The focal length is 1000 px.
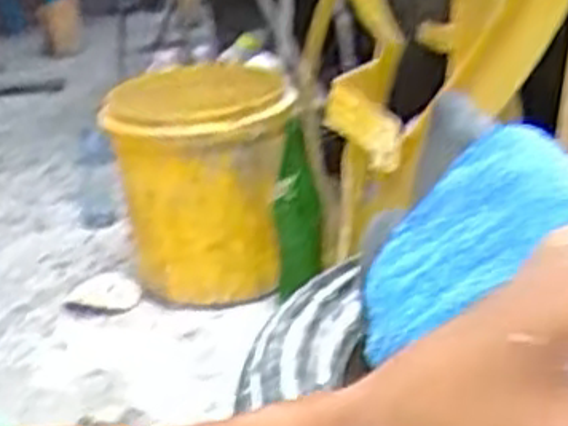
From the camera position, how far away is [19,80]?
267.8cm

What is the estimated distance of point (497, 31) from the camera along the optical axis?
1.407m

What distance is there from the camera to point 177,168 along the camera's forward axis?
141.1 centimetres

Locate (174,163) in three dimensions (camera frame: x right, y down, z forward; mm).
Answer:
(-153, -69, 1409)

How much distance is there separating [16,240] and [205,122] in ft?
1.832

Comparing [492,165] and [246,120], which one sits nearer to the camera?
[492,165]

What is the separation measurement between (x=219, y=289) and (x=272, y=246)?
10.9 cm

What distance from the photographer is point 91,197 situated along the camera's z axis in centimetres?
183.5

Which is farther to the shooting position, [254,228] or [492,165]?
[254,228]

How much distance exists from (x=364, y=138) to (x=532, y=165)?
3.340ft

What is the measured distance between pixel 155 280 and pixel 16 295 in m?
0.241

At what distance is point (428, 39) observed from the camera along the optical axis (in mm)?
1586

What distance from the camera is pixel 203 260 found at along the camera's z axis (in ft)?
4.752

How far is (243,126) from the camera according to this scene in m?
1.355

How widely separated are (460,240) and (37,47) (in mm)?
2612

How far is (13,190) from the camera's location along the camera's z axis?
1.983 metres

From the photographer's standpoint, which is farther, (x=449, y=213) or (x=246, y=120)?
(x=246, y=120)

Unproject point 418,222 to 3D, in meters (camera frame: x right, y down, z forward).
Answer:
(0.054, 0.004, 0.416)

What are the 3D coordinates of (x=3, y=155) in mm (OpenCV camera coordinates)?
(-597, -124, 2115)

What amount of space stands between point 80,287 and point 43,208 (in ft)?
1.255

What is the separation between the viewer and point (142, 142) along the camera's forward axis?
4.570 ft
